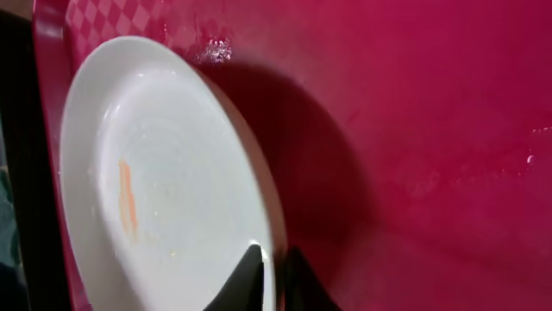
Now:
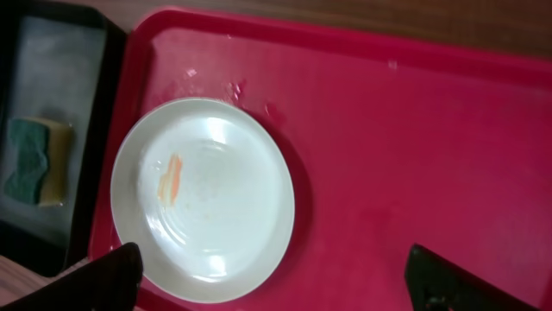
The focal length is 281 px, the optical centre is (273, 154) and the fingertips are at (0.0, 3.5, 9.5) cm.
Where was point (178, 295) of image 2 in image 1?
out of view
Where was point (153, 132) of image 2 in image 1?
[92, 139]
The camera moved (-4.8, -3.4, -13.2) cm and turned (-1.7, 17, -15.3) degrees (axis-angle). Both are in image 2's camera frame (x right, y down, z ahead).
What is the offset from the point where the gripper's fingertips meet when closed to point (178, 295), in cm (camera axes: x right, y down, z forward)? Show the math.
Match in image 1: out of view, so can't triangulate
Depth ≈ 26.2 cm
Right of the camera = (x - centre x) * depth / focal length = (178 - 273) * 26.2 / 281 = -8.9 cm
Down from the camera = (y - centre y) * depth / focal length = (295 - 154) * 26.2 / 281 = 13.1 cm
From the fingertips = (right, down, depth) - fingertips = (-8.9, 13.1, 26.2) - (0.0, 3.5, 9.5) = (-8.9, 9.6, 16.7) cm
Would closing now pinch that exact spot? no
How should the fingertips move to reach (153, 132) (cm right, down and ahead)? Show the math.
Match in image 1: (92, 139)
Lens distortion: small
With the camera's turn undone = (92, 139) rotated by (1.7, -17, 15.3) degrees = (-43, 50)
Shift in x = -43 - 153 = -196 px
Pixels from centre = -43 - 273 = -316 px
Depth = (focal length * move right - pixels from centre * move ahead) / shift = (281 * (-4.8) - (-316) * (-13.2)) / (-196) = (-1348.8 - 4171.2) / (-196) = -5520 / (-196) = 28.2 cm
Right of the camera ≈ -12.2 cm
Down from the camera ≈ -2.2 cm
From the fingertips = (right, down, depth) - fingertips = (-12.2, -2.2, 28.2) - (0.0, 3.5, 9.5) = (-12.2, -5.7, 18.7) cm
Would closing now pinch that exact spot? no
